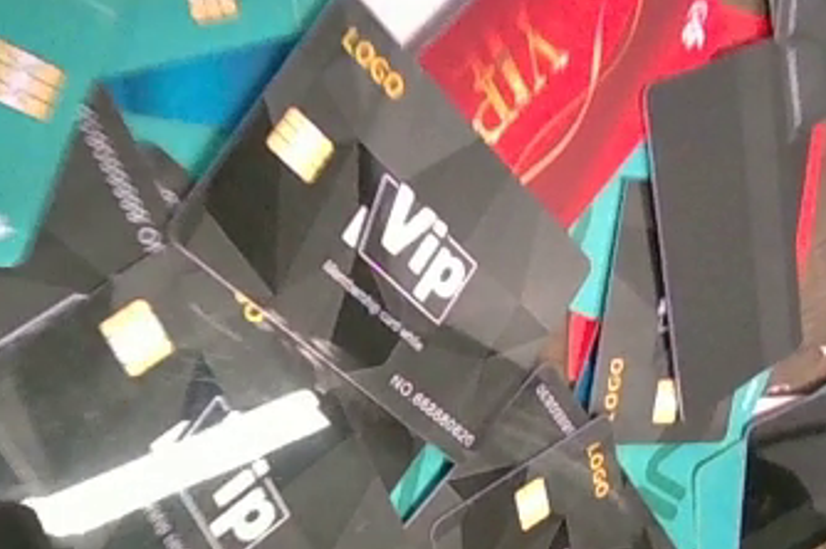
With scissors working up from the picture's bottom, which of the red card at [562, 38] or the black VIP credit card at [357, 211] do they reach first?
the black VIP credit card
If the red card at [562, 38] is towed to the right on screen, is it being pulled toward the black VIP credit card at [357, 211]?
no
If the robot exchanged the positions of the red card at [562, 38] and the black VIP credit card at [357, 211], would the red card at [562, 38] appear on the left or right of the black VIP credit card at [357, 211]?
left
